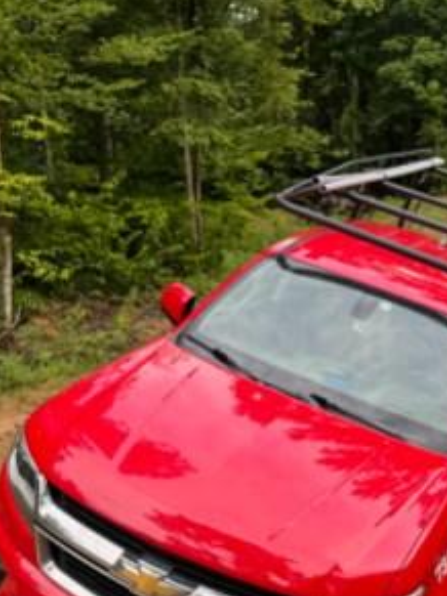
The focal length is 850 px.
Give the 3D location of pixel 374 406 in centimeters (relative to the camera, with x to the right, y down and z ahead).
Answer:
(71, 51, 392)

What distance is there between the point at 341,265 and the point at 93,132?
373 inches

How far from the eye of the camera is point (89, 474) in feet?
11.0

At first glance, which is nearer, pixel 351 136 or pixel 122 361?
pixel 122 361

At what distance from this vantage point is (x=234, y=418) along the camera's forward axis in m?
3.70

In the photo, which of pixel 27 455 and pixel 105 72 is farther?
pixel 105 72

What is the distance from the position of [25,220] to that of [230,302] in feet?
24.6

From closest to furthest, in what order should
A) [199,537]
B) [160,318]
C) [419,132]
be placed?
1. [199,537]
2. [160,318]
3. [419,132]

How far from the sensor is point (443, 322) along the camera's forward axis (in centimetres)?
439

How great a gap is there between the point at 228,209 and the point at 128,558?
417 inches

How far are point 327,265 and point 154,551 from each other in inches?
87.3

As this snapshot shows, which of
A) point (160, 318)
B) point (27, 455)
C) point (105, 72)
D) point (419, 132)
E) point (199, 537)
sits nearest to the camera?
point (199, 537)

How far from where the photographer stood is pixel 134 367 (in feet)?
13.6

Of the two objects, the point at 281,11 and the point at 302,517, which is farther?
the point at 281,11

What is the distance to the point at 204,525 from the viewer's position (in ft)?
10.1

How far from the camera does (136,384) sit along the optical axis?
397cm

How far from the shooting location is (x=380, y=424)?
12.5 feet

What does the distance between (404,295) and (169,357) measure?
1.32 meters

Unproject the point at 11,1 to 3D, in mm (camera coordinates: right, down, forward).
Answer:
(-2347, -3302, 10218)

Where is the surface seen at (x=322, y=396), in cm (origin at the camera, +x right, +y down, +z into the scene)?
(47, 47, 395)

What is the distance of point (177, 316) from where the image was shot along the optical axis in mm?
4962

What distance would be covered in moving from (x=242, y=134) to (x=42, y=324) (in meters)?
4.72

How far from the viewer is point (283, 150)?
1519 cm
